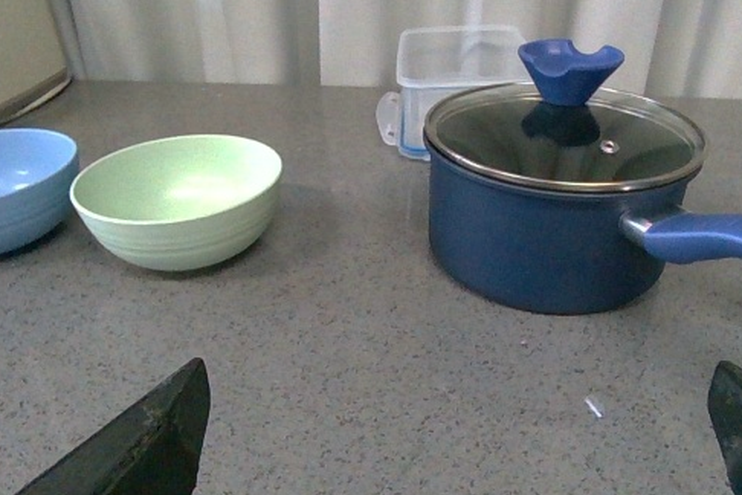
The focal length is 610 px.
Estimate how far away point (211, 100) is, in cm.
71.4
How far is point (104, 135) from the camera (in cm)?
62.1
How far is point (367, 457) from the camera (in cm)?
27.5
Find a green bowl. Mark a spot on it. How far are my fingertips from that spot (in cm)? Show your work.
Where the fingertips would meet: pixel (445, 376), depth ≈ 10.0 cm
Green bowl: pixel (177, 202), depth ≈ 46.1 cm
Forward = object depth − fingertip depth = 46.1 − 10.0 = 36.1 cm
Right of the fingertips ≈ -17.5 cm
Down from the fingertips ≈ -5.1 cm
Total distance = √(forward² + right² + down²) = √(36.1² + (-17.5)² + (-5.1)²) = 40.4 cm
